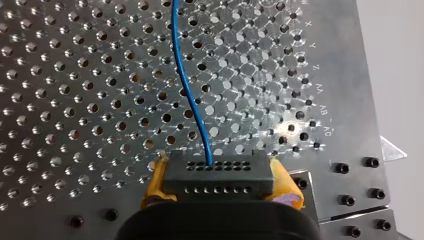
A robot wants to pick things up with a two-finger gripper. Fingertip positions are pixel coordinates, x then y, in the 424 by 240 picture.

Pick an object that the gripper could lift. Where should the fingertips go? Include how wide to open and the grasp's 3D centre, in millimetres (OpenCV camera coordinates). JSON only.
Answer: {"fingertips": [[160, 63], [195, 57]], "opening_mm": 26, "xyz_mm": [-27, -52, 229]}

